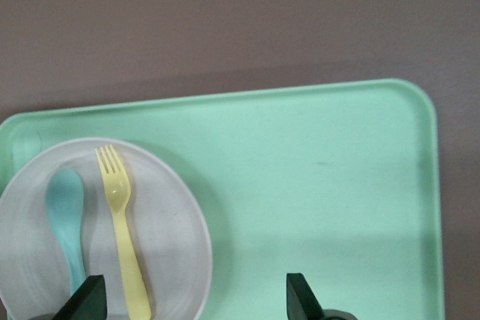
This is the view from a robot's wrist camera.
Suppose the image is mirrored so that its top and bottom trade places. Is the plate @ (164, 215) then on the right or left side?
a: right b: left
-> b: left
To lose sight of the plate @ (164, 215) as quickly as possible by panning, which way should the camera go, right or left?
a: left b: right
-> b: right
